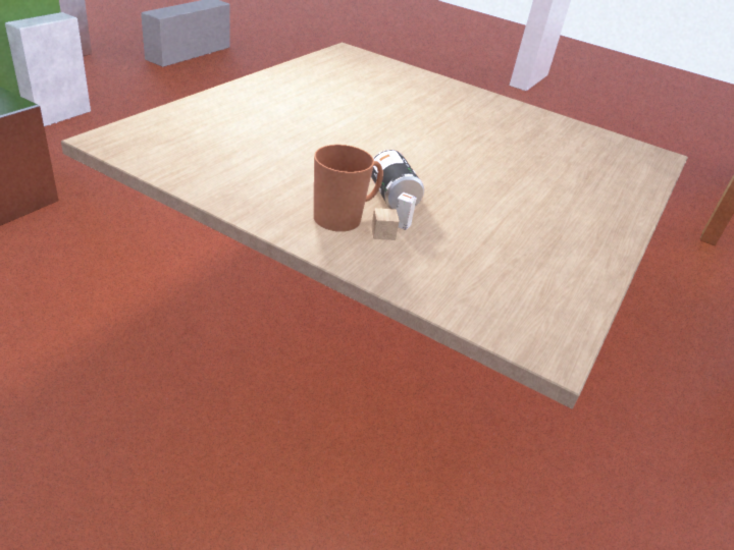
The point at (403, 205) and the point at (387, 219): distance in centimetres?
5
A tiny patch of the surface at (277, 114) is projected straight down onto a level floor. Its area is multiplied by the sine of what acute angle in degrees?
90
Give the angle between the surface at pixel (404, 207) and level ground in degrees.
90
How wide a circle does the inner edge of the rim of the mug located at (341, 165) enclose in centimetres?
9
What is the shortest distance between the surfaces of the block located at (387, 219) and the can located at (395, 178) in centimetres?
4
